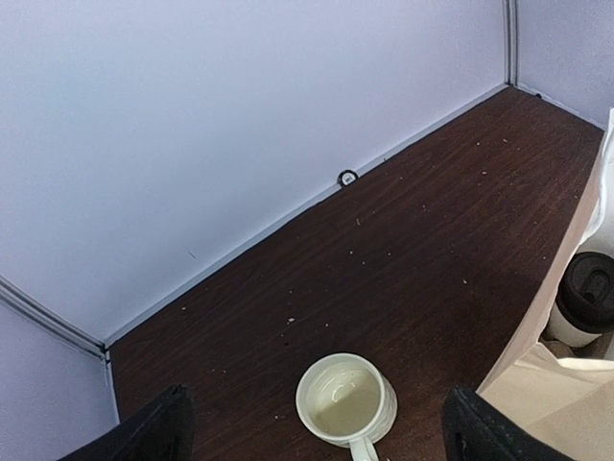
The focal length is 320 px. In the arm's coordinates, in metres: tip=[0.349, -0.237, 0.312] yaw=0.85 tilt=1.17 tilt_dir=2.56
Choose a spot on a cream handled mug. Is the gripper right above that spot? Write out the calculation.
Cream handled mug: pixel (346, 402)
Where the gripper would land: (397, 453)
Gap right in the picture ≈ -0.053 m
Gap up in the picture ≈ 0.064 m
Picture right, in the arm's axes = (cos(yaw), sin(yaw)) = (cos(0.85), sin(0.85)) = (0.660, 0.751)
Picture up, in the arm's axes = (-sin(yaw), cos(yaw)) = (-0.751, 0.660)
Move = gap right × picture right + gap up × picture up = -0.053 × (0.660, 0.751) + 0.064 × (-0.751, 0.660) = (-0.083, 0.002) m
New position = tip + move = (0.349, -0.237) + (-0.083, 0.002) = (0.266, -0.235) m
Distance to move = √((-0.083)² + 0.002²) = 0.083 m
Lined up (within 0.02 m)? 0.083 ≥ 0.02, so no
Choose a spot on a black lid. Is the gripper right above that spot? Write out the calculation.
Black lid: pixel (585, 300)
Where the gripper would land: (397, 453)
Gap right in the picture ≈ 0.200 m
Gap up in the picture ≈ 0.084 m
Picture right, in the arm's axes = (cos(yaw), sin(yaw)) = (cos(0.85), sin(0.85)) = (0.660, 0.751)
Picture up, in the arm's axes = (-sin(yaw), cos(yaw)) = (-0.751, 0.660)
Move = gap right × picture right + gap up × picture up = 0.200 × (0.660, 0.751) + 0.084 × (-0.751, 0.660) = (0.069, 0.206) m
New position = tip + move = (0.349, -0.237) + (0.069, 0.206) = (0.418, -0.031) m
Distance to move = √(0.069² + 0.206²) = 0.217 m
Lined up (within 0.02 m)? 0.217 ≥ 0.02, so no
